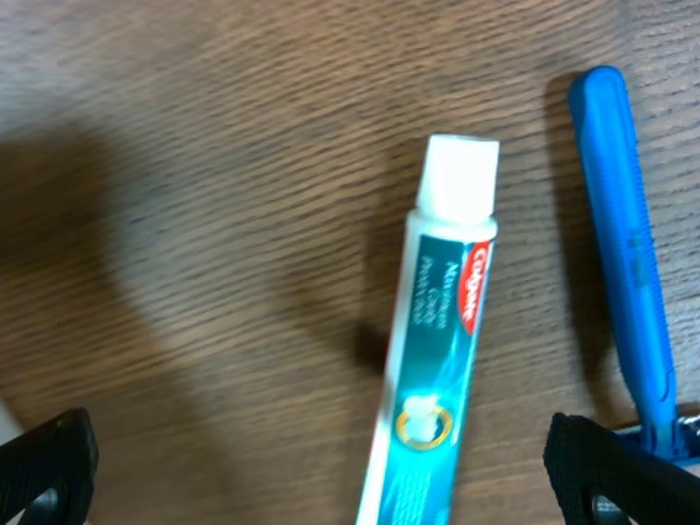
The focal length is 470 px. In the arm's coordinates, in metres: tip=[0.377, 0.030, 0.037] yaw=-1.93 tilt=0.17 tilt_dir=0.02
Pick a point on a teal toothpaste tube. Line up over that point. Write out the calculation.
Teal toothpaste tube: pixel (451, 231)
Where the gripper would land: (342, 334)
Offset right in the image ≈ 0.025 m
Offset up in the image ≈ 0.037 m
Image right, in the arm's axes = (cos(yaw), sin(yaw)) = (cos(-1.93), sin(-1.93)) = (-0.352, -0.936)
Image up, in the arm's axes = (-sin(yaw), cos(yaw)) = (0.936, -0.352)
Move = offset right × image right + offset up × image up = 0.025 × (-0.352, -0.936) + 0.037 × (0.936, -0.352) = (0.026, -0.036) m
Target = tip + move = (0.377, 0.030) + (0.026, -0.036) = (0.403, -0.006) m
Length of the move = √(0.026² + (-0.036)²) = 0.044 m
Lined up before moving (within 0.02 m)? 0.044 ≥ 0.02, so no
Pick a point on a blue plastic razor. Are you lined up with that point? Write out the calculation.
Blue plastic razor: pixel (684, 439)
Where the gripper would land: (342, 334)
Offset right in the image ≈ 0.097 m
Offset up in the image ≈ -0.025 m
Image right, in the arm's axes = (cos(yaw), sin(yaw)) = (cos(-1.93), sin(-1.93)) = (-0.352, -0.936)
Image up, in the arm's axes = (-sin(yaw), cos(yaw)) = (0.936, -0.352)
Move = offset right × image right + offset up × image up = 0.097 × (-0.352, -0.936) + (-0.025) × (0.936, -0.352) = (-0.058, -0.082) m
Target = tip + move = (0.377, 0.030) + (-0.058, -0.082) = (0.319, -0.052) m
Length of the move = √((-0.058)² + (-0.082)²) = 0.100 m
Lined up (within 0.02 m)? 0.100 ≥ 0.02, so no
